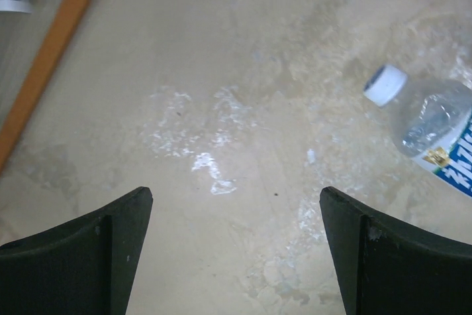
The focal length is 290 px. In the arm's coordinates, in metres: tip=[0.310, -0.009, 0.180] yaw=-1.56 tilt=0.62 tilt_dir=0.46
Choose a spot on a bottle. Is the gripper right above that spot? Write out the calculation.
Bottle: pixel (452, 129)
Where the gripper would land: (283, 125)
Error right in the picture: about 0.130 m
Error up in the picture: about 0.019 m
Picture right, in the arm's axes = (cos(yaw), sin(yaw)) = (cos(-1.56), sin(-1.56)) = (0.011, -1.000)
Picture up, in the arm's axes = (-sin(yaw), cos(yaw)) = (1.000, 0.011)
Move = error right * picture right + error up * picture up = 0.130 * (0.011, -1.000) + 0.019 * (1.000, 0.011) = (0.020, -0.130) m
Goal = tip + move = (0.310, -0.009) + (0.020, -0.130) = (0.330, -0.139) m
Distance to move = sqrt(0.020^2 + (-0.130)^2) = 0.132 m
Lined up (within 0.02 m)? 0.132 >= 0.02, so no
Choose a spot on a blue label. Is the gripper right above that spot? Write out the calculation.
Blue label: pixel (467, 170)
Where the gripper would land: (283, 125)
Error right in the picture: about 0.148 m
Error up in the picture: about -0.013 m
Picture right, in the arm's axes = (cos(yaw), sin(yaw)) = (cos(-1.56), sin(-1.56)) = (0.011, -1.000)
Picture up, in the arm's axes = (-sin(yaw), cos(yaw)) = (1.000, 0.011)
Move = error right * picture right + error up * picture up = 0.148 * (0.011, -1.000) + (-0.013) * (1.000, 0.011) = (-0.011, -0.148) m
Goal = tip + move = (0.310, -0.009) + (-0.011, -0.148) = (0.299, -0.157) m
Distance to move = sqrt((-0.011)^2 + (-0.148)^2) = 0.148 m
Lined up (within 0.02 m)? 0.148 >= 0.02, so no
